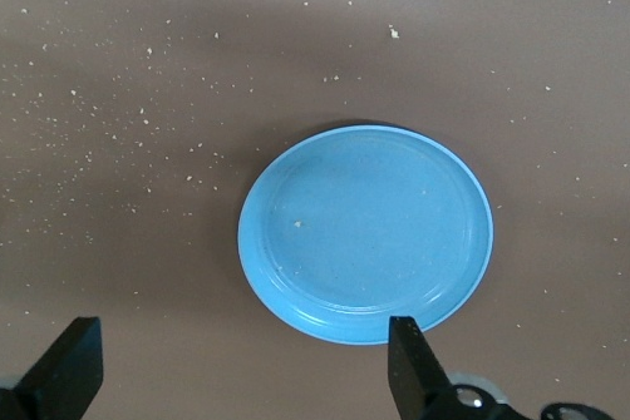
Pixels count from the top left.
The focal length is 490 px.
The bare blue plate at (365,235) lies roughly 25.0cm from the fingertips.
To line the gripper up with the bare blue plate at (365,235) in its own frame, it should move 8.2cm right and 3.4cm down.
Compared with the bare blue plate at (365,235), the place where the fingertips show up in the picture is lower.
